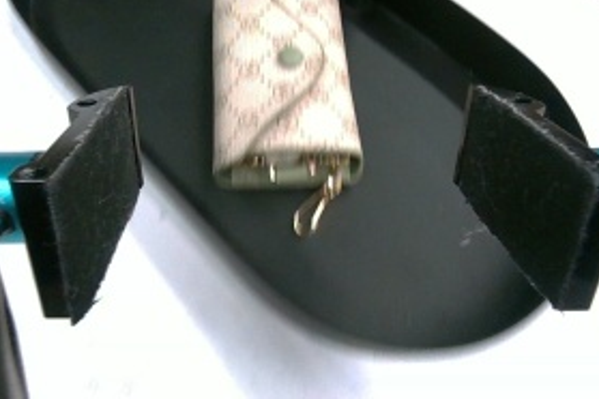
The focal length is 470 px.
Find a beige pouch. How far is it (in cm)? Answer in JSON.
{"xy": [286, 119], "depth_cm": 18.3}
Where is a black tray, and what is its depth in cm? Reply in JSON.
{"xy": [404, 279], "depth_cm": 18.2}
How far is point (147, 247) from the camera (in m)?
0.19
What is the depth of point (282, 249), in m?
0.19
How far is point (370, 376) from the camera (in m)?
0.17
